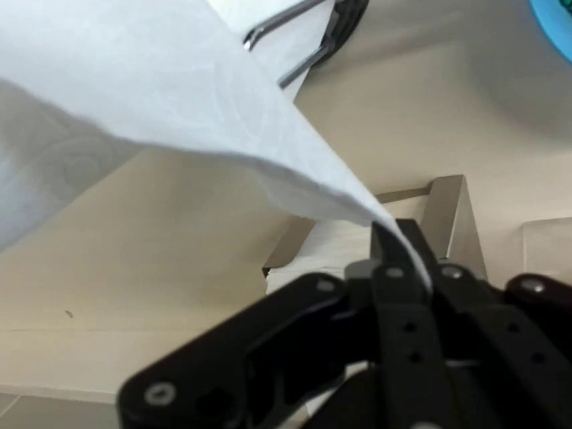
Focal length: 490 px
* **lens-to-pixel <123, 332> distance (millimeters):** 689
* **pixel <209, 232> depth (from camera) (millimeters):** 526
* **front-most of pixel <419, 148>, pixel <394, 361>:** pixel <394, 361>
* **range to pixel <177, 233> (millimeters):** 545
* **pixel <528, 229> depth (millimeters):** 386
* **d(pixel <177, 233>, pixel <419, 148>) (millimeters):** 286
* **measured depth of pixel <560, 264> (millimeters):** 390
